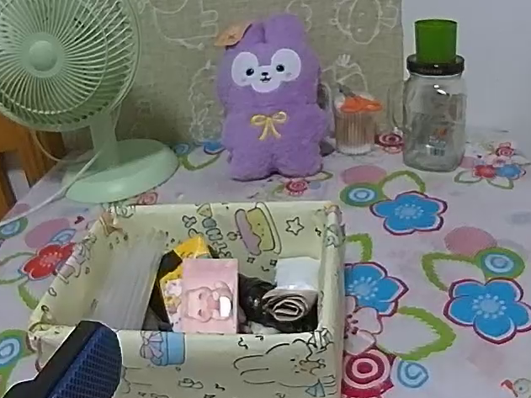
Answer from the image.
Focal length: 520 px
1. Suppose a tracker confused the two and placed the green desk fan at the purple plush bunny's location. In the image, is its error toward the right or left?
right
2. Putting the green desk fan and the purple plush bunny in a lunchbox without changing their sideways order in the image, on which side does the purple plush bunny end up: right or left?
right
